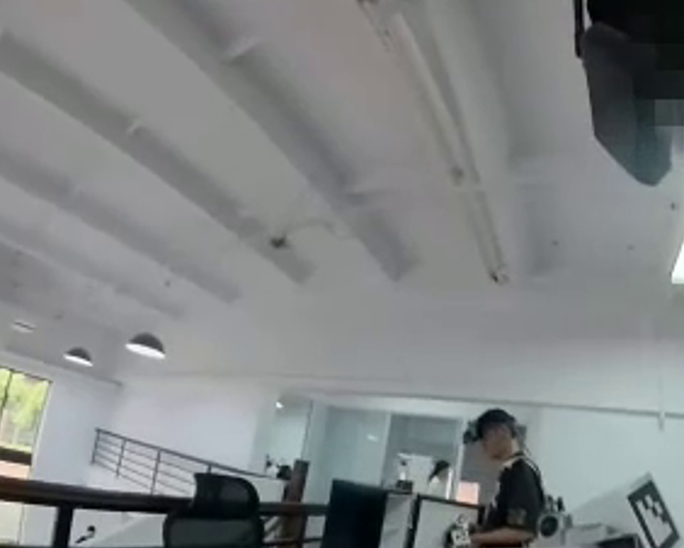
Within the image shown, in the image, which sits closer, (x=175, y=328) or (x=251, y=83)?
(x=251, y=83)

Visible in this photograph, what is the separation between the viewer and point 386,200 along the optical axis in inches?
119.80

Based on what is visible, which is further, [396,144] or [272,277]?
[272,277]

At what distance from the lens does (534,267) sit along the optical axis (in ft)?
10.386

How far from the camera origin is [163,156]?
3182 millimetres

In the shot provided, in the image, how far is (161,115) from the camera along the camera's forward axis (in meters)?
2.779

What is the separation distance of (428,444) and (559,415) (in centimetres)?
205.2

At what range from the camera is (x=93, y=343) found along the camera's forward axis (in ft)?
19.231

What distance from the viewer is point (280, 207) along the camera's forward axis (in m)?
3.561

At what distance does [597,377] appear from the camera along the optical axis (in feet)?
8.507

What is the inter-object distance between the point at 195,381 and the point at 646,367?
17.945 feet

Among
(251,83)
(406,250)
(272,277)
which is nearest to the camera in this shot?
(251,83)

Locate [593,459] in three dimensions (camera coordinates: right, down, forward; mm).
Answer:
(2028, 1321, 2290)

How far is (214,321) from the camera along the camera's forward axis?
5411 mm

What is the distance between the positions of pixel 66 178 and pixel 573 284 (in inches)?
195.84

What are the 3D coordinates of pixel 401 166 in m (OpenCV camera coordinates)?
(0.416, -0.785, 2.740)

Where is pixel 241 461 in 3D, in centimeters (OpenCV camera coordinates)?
(-128.7, 225.2, 401.7)

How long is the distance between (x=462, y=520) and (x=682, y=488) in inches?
77.67

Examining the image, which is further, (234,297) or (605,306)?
(234,297)

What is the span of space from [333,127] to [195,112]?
1.026 m

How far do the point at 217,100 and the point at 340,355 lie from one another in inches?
106.26

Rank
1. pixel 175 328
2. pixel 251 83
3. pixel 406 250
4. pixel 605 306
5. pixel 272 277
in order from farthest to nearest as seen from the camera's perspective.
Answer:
pixel 175 328
pixel 272 277
pixel 406 250
pixel 605 306
pixel 251 83

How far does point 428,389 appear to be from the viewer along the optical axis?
3321mm
